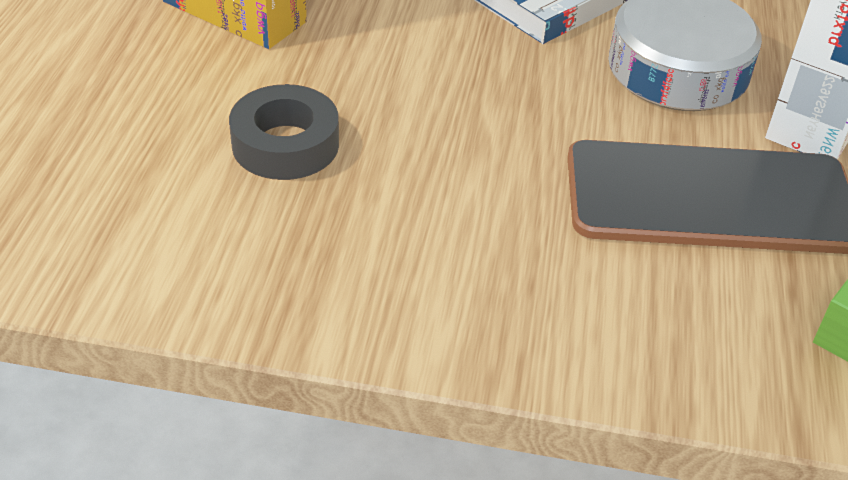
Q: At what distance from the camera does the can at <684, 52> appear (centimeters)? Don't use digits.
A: sixty-three centimetres
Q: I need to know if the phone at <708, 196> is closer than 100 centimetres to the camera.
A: yep
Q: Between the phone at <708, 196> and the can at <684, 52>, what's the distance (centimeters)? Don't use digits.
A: nine centimetres
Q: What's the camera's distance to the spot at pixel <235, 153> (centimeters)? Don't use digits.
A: fifty-nine centimetres
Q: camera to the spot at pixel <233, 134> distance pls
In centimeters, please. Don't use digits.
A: fifty-nine centimetres
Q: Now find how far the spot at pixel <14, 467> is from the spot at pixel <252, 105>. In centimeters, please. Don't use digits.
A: one hundred four centimetres
